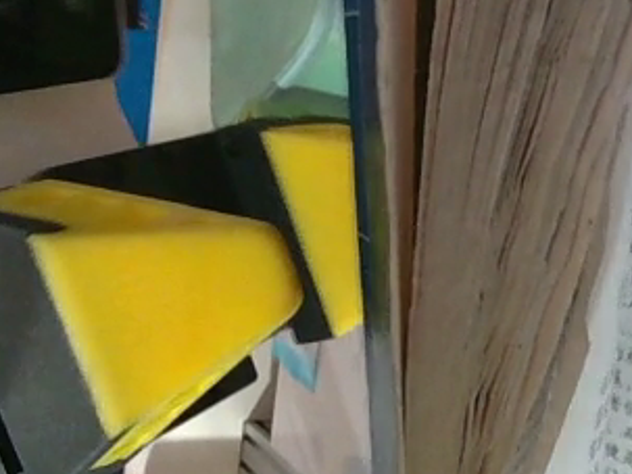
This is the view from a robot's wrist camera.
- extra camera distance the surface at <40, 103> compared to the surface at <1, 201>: 2.0in
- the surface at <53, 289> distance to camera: 5.2in
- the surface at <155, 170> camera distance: 8.3in
